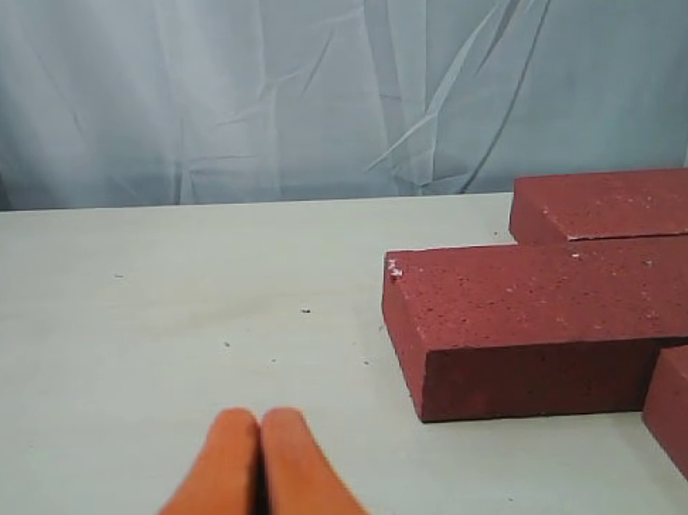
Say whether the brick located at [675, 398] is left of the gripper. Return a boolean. False
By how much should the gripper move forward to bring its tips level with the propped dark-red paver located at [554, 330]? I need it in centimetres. 25.3
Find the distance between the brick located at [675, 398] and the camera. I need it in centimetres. 36.3
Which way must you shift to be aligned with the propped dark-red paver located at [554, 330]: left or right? right
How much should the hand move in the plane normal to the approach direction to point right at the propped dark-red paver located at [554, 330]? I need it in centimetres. right 16.6 and down 9.1
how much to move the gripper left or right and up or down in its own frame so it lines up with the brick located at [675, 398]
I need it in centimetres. right 21.7 and down 11.3
